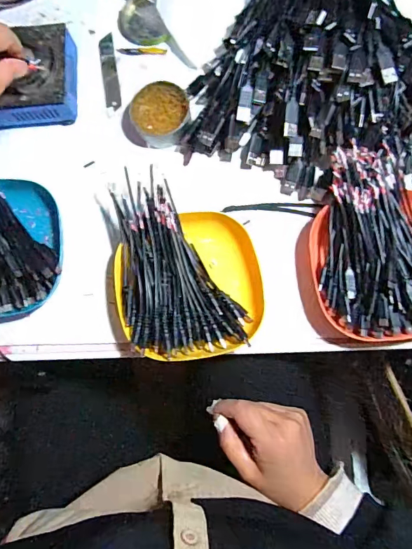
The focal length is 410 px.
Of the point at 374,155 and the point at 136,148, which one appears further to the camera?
the point at 136,148

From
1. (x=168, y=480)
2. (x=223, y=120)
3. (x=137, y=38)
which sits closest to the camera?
(x=168, y=480)

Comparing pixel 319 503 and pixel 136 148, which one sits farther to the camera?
pixel 136 148

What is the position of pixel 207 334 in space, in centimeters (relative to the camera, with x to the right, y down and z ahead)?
(0.2, 5.7, 39.4)

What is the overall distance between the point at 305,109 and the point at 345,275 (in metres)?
0.161

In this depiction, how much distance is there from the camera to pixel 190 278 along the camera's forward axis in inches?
15.85

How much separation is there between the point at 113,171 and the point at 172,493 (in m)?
0.327

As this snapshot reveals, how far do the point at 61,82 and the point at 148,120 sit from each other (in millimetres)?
96

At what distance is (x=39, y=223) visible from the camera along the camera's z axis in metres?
0.446

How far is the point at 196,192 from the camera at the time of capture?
1.473 feet

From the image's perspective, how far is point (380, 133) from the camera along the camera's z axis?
39.2cm

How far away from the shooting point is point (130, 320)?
1.291 feet

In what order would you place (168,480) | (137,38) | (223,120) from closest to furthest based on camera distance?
(168,480) → (223,120) → (137,38)

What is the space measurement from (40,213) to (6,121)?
99mm

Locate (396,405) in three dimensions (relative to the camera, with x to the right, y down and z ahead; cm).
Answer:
(23.5, 16.2, 51.1)

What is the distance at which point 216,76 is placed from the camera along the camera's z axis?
17.26 inches

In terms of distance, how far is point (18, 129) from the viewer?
452 millimetres

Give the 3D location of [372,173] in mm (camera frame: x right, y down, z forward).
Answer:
(157, -96, 392)

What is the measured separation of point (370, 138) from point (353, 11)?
0.115m

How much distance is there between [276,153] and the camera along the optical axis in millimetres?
424

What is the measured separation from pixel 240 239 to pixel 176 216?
0.220ft

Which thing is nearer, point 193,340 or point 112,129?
point 193,340

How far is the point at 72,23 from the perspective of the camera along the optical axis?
1.616 feet
